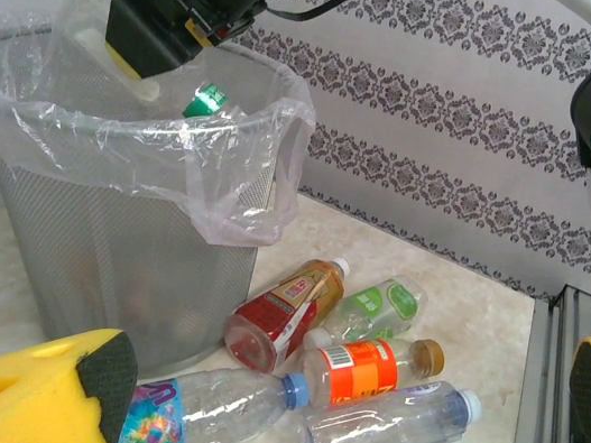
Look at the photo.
What's the move from fingertips to the blue-capped bottle at <193, 415>, per gripper axis?
Answer: Left: 12.6 cm, then down: 24.0 cm, then forward: 16.6 cm.
What's the move from fingertips to the multicoloured label at <153, 431>, per gripper axis?
Answer: Left: 14.8 cm, then down: 23.0 cm, then forward: 14.5 cm.
